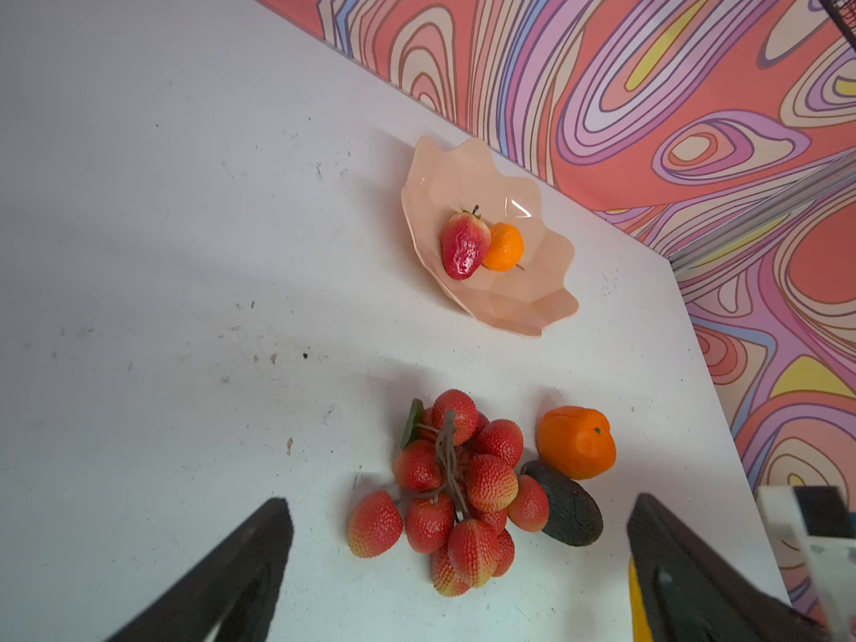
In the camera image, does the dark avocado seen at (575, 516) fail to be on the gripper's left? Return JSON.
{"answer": "yes"}

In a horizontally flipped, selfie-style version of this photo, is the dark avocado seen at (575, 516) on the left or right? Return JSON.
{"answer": "left"}

